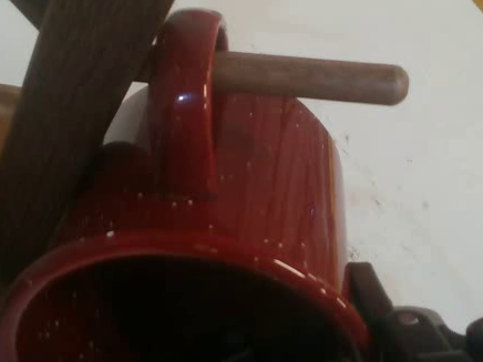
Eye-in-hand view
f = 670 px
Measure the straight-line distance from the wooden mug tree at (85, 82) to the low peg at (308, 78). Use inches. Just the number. 2.1
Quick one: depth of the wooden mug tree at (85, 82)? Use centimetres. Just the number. 15.8
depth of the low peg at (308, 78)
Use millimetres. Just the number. 161
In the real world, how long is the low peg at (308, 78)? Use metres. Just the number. 0.046
